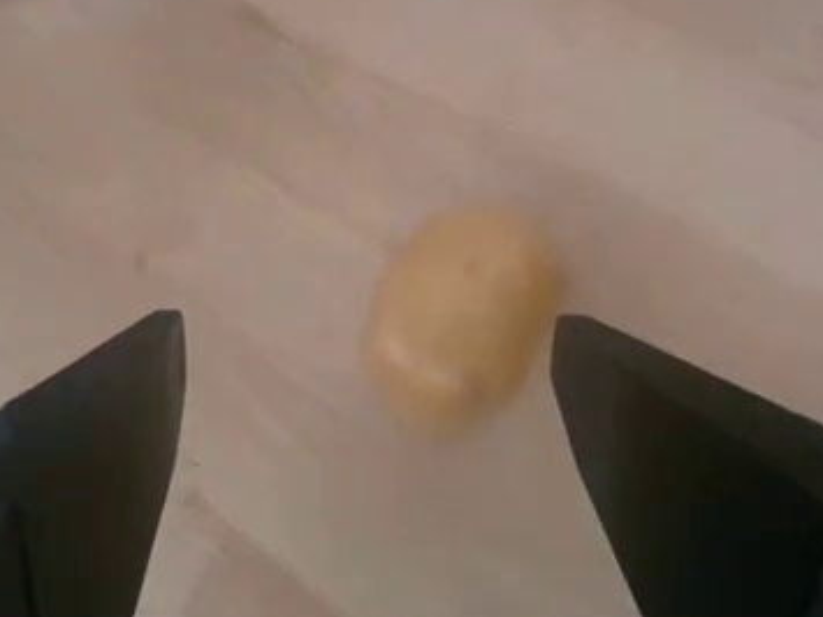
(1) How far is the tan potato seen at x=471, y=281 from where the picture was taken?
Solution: 18.2 centimeters
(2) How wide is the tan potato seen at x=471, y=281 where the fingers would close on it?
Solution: 4.3 centimeters
